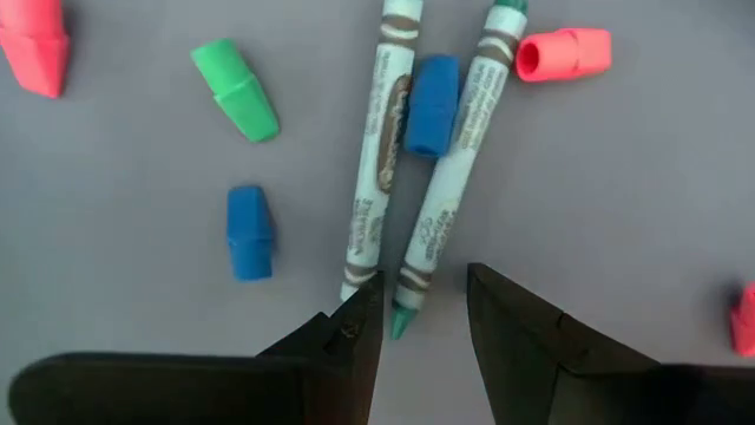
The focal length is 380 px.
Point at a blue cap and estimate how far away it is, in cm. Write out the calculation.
Location: (433, 104)
Endpoints: (423, 155), (443, 55)
Apparent span = √((443 − 423)² + (155 − 55)²) = 102 px
Actual span ≈ 2.3 cm
Depth = focal length × actual span ÷ apparent span = 380 × 2.3 ÷ 102 = 8.6 cm
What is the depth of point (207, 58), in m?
0.084
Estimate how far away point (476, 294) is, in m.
0.094
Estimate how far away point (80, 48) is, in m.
0.093
